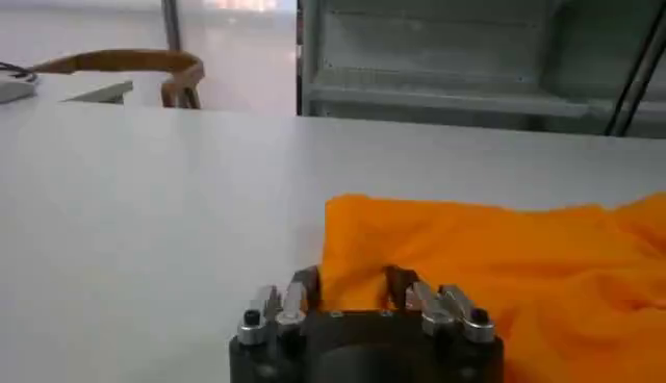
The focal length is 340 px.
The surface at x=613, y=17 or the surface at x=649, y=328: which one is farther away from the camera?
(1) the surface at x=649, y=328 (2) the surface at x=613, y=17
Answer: 2
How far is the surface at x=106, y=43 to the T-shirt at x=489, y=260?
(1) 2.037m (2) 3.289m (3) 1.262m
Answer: 1
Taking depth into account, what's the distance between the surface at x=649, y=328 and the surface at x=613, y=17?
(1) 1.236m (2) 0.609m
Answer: 1
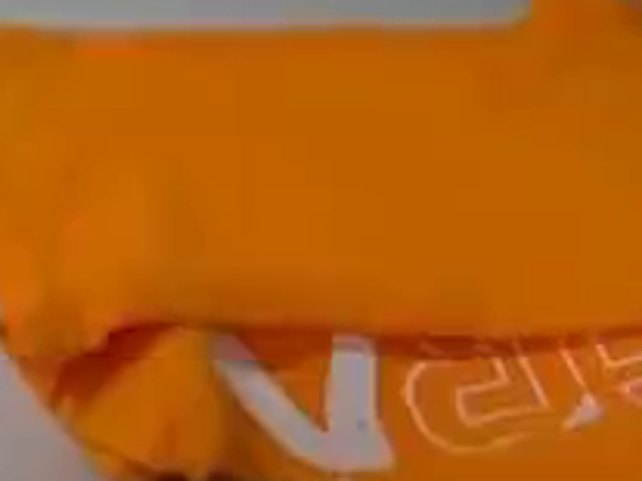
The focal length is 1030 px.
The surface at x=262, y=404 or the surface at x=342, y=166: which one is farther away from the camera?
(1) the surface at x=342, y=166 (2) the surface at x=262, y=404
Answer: 1
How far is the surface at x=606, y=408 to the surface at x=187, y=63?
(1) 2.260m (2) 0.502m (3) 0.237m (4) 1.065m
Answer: 3
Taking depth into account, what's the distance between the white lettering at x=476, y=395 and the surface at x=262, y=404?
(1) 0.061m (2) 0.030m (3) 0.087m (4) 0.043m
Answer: 1
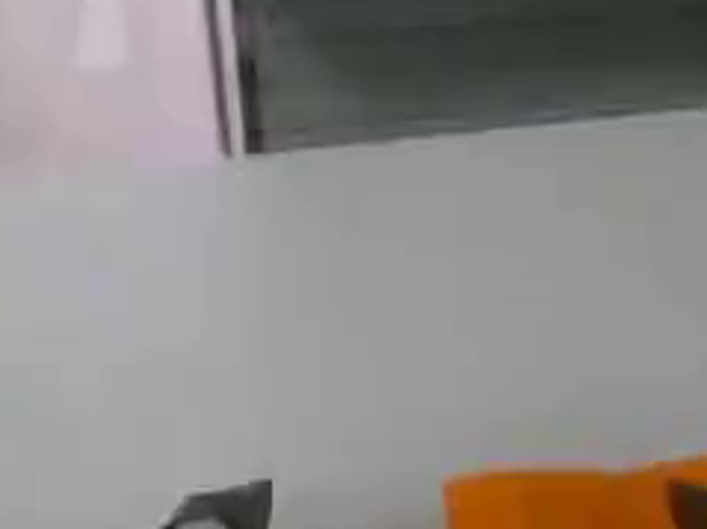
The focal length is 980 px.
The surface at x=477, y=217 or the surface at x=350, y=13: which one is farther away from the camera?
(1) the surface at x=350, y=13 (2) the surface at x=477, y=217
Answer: 1
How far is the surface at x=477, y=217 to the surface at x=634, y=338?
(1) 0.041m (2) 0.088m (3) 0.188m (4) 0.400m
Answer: 2
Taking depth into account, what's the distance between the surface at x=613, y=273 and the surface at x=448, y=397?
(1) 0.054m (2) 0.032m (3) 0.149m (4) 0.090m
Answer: 4
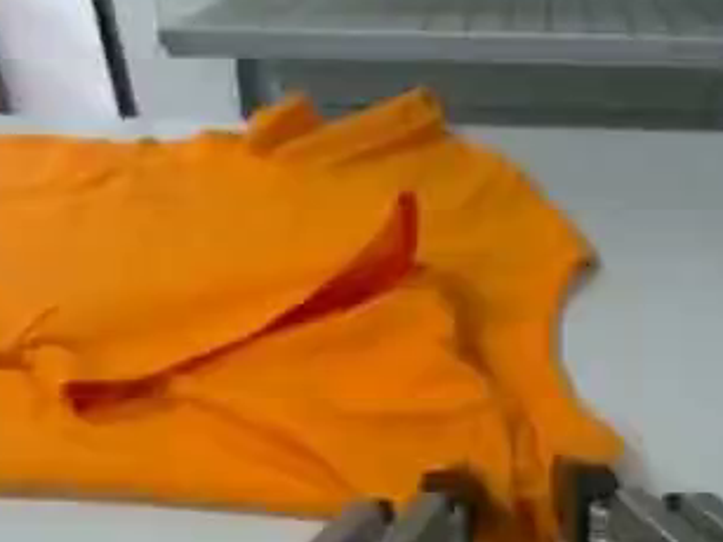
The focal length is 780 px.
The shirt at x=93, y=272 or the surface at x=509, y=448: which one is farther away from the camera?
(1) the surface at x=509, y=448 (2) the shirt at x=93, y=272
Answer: 2
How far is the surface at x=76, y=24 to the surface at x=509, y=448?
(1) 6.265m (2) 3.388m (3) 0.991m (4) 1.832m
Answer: 4
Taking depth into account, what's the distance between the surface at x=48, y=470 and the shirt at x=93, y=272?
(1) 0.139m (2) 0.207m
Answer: 1
